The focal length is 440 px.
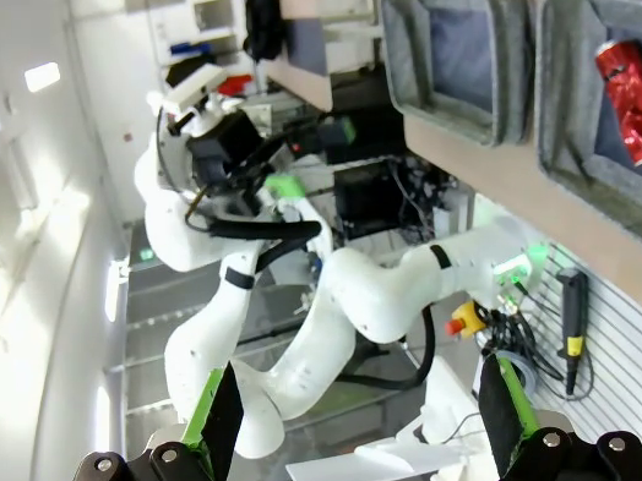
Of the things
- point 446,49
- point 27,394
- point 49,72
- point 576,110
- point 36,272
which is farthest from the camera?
point 49,72

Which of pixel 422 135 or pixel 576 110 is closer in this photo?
pixel 576 110

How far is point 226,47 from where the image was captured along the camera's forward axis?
558.9 centimetres

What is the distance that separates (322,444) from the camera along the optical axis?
359.0 cm

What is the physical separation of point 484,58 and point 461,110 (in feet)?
0.38

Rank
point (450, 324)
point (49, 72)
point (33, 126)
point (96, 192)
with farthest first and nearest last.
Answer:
1. point (96, 192)
2. point (49, 72)
3. point (33, 126)
4. point (450, 324)

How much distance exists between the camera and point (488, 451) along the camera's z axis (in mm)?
978

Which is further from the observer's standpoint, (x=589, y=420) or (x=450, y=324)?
(x=450, y=324)

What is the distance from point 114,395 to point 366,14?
3.37 meters

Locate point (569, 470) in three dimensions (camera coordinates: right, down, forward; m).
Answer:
(0.059, 0.055, 0.086)

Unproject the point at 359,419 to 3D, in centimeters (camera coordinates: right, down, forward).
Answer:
(34.6, 160.2, 381.3)

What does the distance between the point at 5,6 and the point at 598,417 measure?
4473 mm

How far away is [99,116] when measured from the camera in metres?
5.33

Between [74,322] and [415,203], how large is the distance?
8.843 feet

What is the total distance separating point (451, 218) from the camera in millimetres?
2488

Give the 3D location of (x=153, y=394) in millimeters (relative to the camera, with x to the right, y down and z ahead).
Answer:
(-1401, 1280, 3431)

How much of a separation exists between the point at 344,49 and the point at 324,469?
149.6 cm

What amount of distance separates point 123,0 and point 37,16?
5.111 feet

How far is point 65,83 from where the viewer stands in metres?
4.34

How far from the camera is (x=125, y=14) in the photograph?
193.39 inches

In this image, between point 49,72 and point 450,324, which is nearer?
point 450,324

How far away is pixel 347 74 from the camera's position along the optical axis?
1940mm

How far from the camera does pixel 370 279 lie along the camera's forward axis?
775 mm
